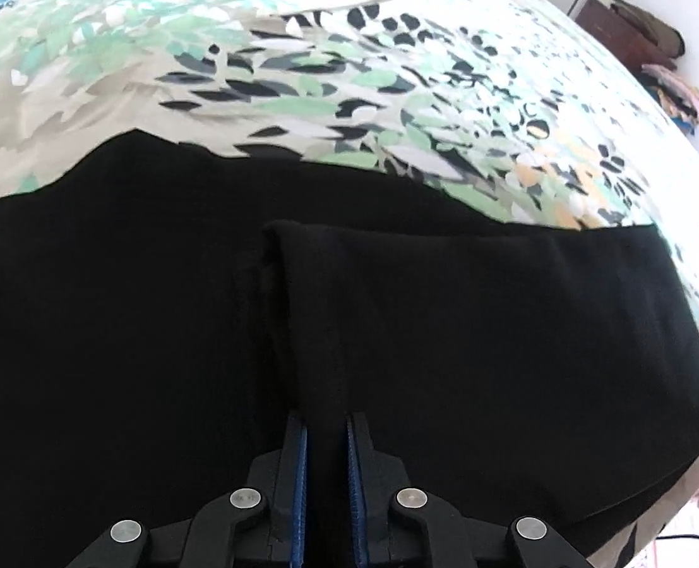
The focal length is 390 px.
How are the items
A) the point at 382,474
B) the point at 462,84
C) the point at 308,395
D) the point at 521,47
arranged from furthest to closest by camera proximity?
the point at 521,47, the point at 462,84, the point at 308,395, the point at 382,474

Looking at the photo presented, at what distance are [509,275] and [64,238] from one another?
0.737 feet

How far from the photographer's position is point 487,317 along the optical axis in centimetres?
17.9

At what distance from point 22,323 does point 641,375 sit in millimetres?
341

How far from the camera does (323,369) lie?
12.3 centimetres

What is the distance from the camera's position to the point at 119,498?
0.106 m

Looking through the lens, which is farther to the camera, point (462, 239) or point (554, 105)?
point (554, 105)

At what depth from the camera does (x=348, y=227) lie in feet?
0.603

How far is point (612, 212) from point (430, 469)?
308mm

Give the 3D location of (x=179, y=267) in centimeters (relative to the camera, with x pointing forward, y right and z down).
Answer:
(15.3, -7.1, -0.8)

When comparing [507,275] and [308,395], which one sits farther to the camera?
[507,275]

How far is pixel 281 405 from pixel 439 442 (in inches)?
2.57

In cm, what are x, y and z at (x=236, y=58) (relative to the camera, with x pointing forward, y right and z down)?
(29.7, -9.6, -20.5)

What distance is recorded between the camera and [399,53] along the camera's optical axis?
365 millimetres

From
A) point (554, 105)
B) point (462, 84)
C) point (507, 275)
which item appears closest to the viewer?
point (507, 275)

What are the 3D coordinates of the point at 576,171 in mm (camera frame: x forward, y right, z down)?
(324, 222, -114)

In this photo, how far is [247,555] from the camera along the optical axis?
58 mm

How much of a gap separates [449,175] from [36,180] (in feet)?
0.895

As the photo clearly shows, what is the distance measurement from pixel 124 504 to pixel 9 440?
56 mm

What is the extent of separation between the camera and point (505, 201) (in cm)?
25.8

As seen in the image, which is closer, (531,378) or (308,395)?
(308,395)

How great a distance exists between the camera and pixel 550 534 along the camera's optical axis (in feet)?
0.195

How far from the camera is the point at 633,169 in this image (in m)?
0.389
